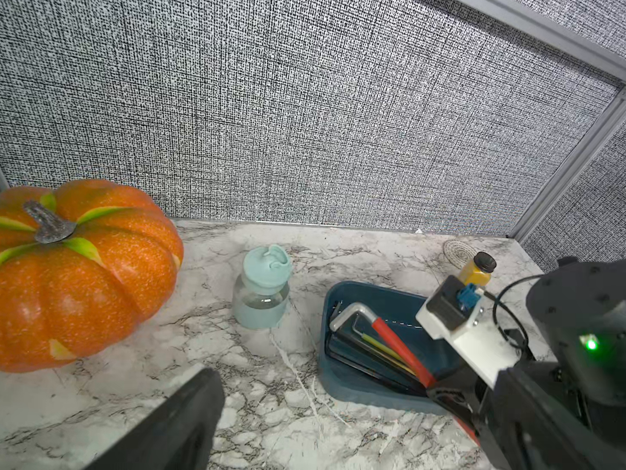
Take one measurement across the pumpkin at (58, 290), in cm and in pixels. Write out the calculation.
True size ≈ 19.5 cm
Edges: (47, 188), (66, 363)
Apparent size = √((66 - 47)² + (363 - 188)²) = 176 px
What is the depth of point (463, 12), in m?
0.49
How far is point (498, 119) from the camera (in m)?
0.65
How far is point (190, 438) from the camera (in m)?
0.08
